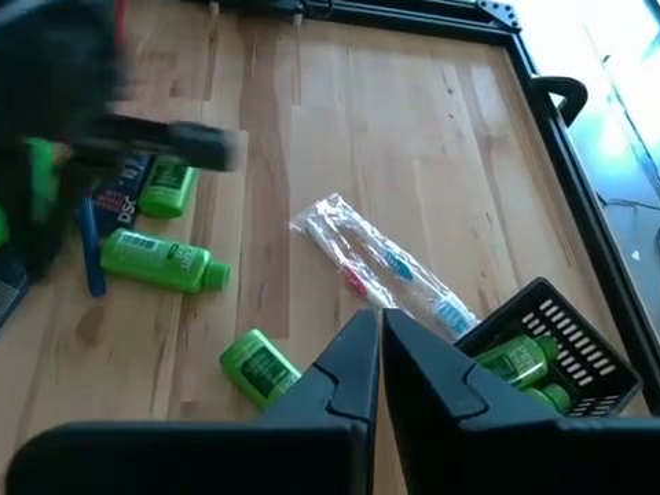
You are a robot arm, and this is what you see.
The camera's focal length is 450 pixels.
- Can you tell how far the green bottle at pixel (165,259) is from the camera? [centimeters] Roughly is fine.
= 36
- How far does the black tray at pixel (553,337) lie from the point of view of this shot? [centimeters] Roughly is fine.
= 38
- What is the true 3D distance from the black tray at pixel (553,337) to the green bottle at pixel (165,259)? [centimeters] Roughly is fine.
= 33
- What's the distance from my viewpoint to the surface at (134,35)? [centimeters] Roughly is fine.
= 52
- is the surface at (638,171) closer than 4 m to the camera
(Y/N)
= Y
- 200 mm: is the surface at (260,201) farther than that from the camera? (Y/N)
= Y
